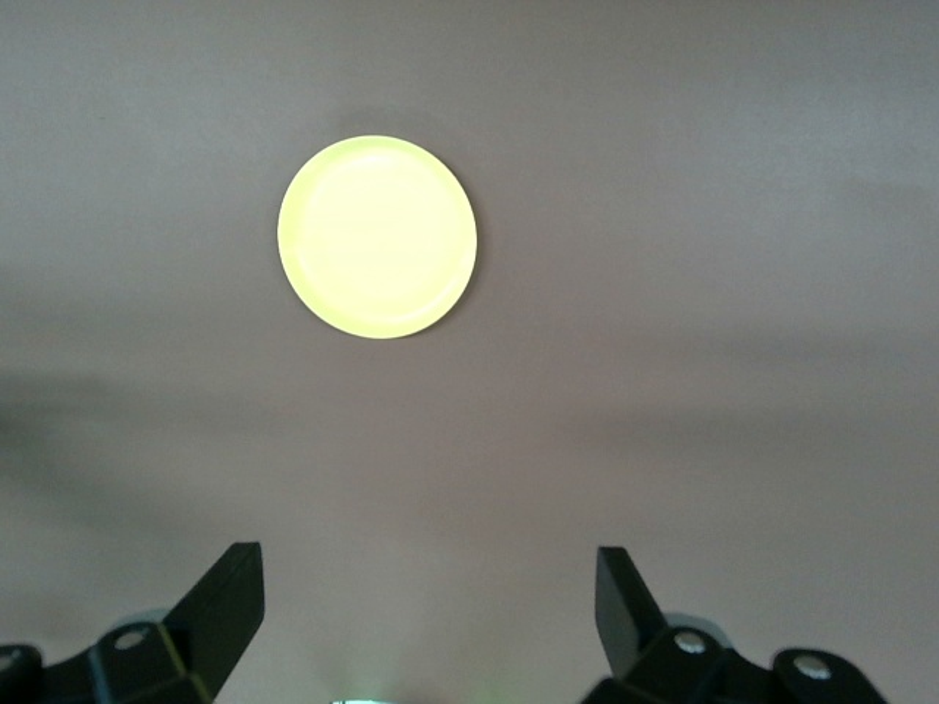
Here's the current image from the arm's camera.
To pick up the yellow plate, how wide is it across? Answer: 7.2 in wide.
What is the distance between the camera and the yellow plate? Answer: It's 21.1 in away.
